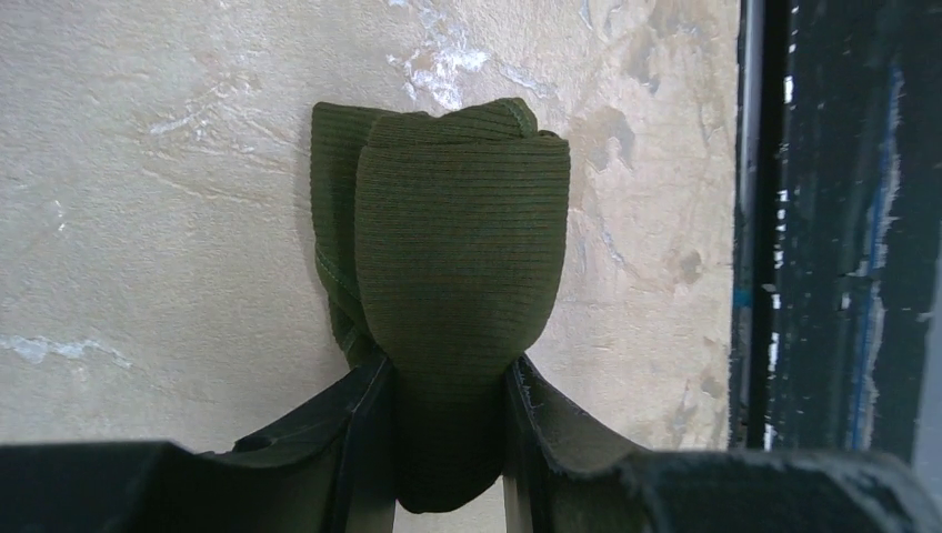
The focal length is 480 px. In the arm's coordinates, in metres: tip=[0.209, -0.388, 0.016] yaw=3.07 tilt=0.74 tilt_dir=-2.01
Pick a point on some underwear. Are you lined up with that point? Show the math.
Underwear: pixel (461, 255)
Going straight down, the gripper lands at: (444, 337)
Offset right in the picture: about -0.008 m (as if seen from straight overhead; perspective puts the point's pixel right of the landing spot)
Offset up in the picture: about 0.032 m
Picture right, in the arm's axes = (cos(yaw), sin(yaw)) = (cos(3.07), sin(3.07)) = (-0.997, 0.072)
Picture up, in the arm's axes = (-sin(yaw), cos(yaw)) = (-0.072, -0.997)
Move = offset right * picture right + offset up * picture up = -0.008 * (-0.997, 0.072) + 0.032 * (-0.072, -0.997) = (0.006, -0.032) m
Goal = tip + move = (0.209, -0.388) + (0.006, -0.032) = (0.215, -0.420) m
Distance to move = sqrt(0.006^2 + (-0.032)^2) = 0.033 m
Lined up (within 0.02 m)? 0.033 >= 0.02, so no
